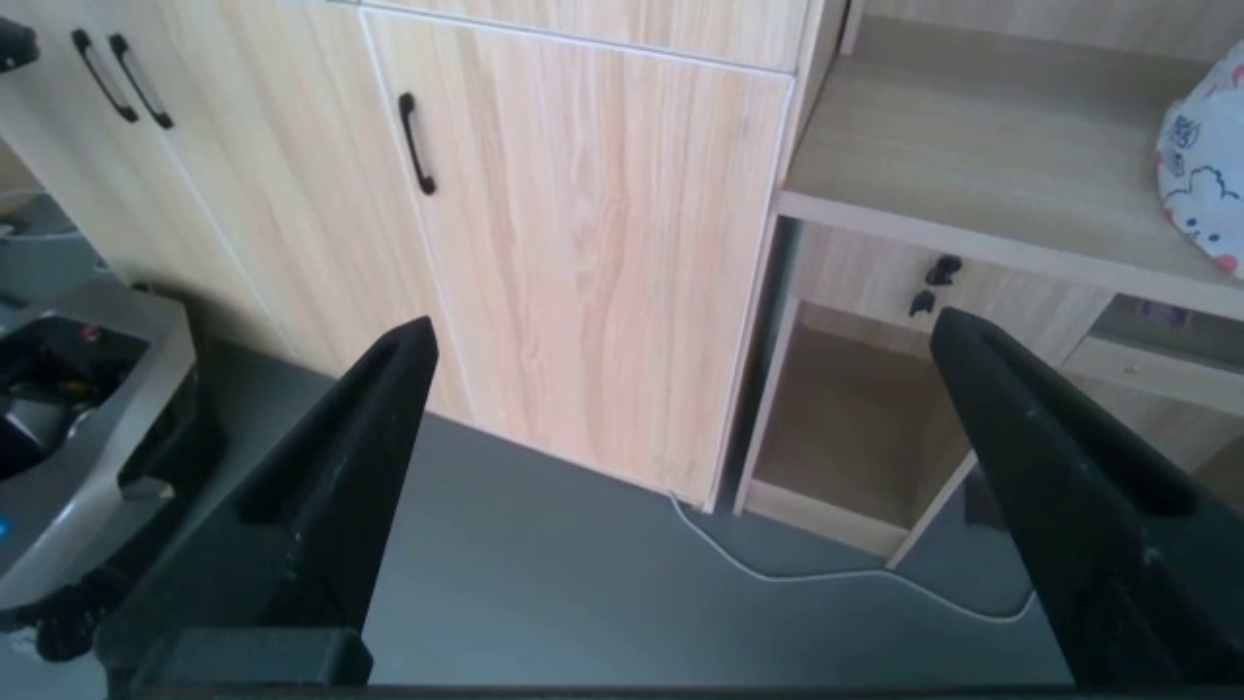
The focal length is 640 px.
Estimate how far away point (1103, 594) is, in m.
0.08
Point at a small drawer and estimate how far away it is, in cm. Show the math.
Pixel: (862, 273)
Edge pixels: (798, 258), (1087, 328)
Size in pixels = sqrt((1087 - 798)**2 + (328 - 258)**2) = 297 px
Physical size ~ 26.8 cm
Distance from the camera = focal length * physical size / size in pixels = 640 * 26.8 / 297 = 57.8 cm
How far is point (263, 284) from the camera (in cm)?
102.0
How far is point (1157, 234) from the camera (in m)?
0.55
